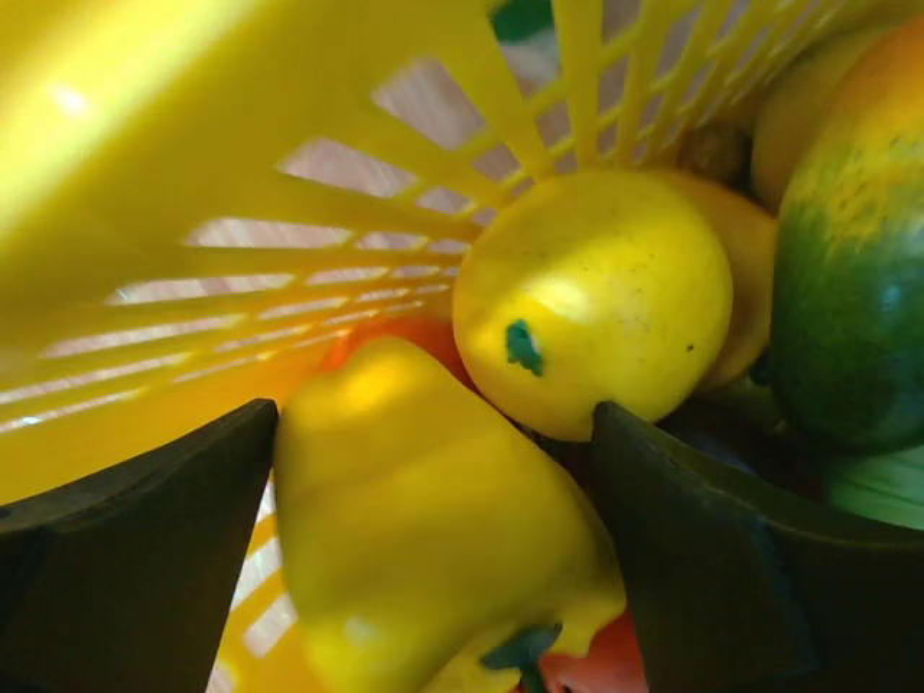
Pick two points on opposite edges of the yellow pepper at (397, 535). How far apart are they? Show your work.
True span: about 6.4 cm
Edge pixels: (287, 590), (551, 460)
Span in the image = sqrt((551 - 287)^2 + (590 - 460)^2) = 294 px
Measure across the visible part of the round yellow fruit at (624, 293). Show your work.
True span: about 7.7 cm
Edge pixels: (457, 339), (730, 265)
Span in the image = sqrt((730 - 457)^2 + (339 - 265)^2) = 283 px
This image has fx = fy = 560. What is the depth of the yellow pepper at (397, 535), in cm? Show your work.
Depth = focal length * true span / span in the image = 560 * 6.4 / 294 = 12.2 cm
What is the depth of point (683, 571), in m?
0.094
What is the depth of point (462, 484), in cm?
12.1
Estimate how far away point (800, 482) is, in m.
0.157
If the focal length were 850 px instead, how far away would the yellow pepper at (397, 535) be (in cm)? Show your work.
Depth = focal length * true span / span in the image = 850 * 6.4 / 294 = 18.5 cm
